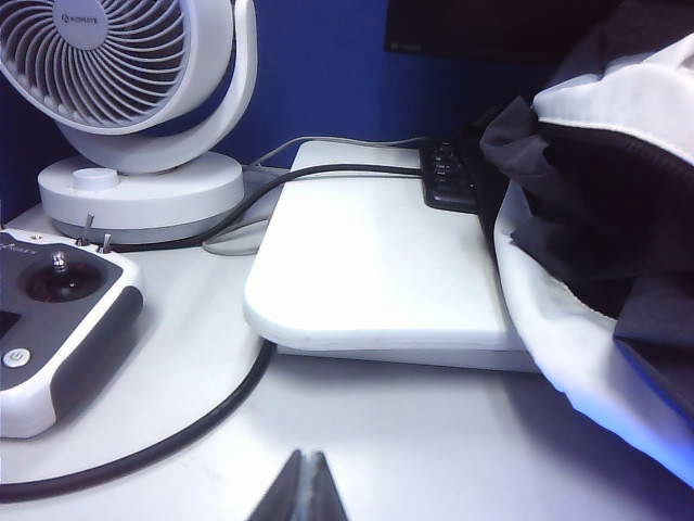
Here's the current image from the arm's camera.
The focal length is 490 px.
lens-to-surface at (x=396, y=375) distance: 13.9in.
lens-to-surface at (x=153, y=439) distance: 11.3in.
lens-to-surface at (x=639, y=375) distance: 8.7in.
